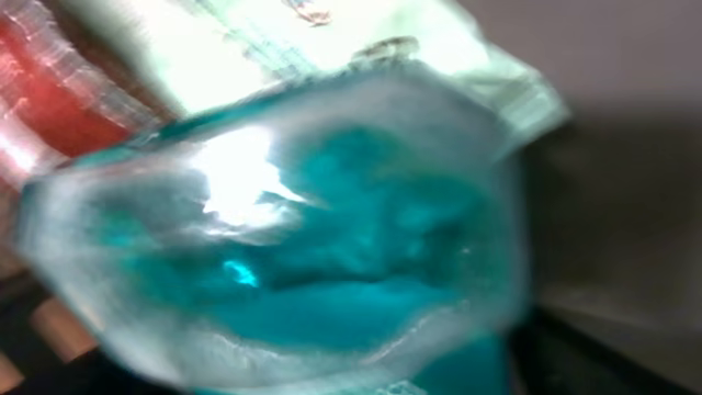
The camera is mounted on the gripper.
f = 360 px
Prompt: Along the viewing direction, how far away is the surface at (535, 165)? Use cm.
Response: 9.8

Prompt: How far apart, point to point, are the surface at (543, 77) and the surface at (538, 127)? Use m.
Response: 0.013

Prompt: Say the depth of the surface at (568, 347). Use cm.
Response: 7.1

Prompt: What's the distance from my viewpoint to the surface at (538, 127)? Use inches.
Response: 3.8

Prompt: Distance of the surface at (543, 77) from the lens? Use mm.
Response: 93

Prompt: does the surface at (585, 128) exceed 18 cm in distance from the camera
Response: No

